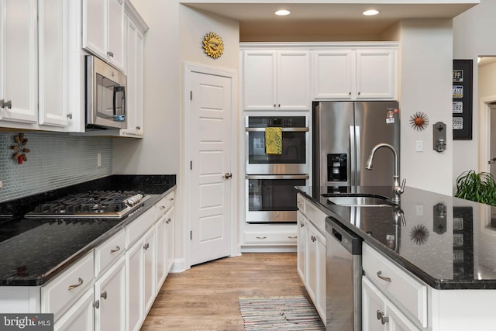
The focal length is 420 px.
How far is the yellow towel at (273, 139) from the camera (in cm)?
469.1
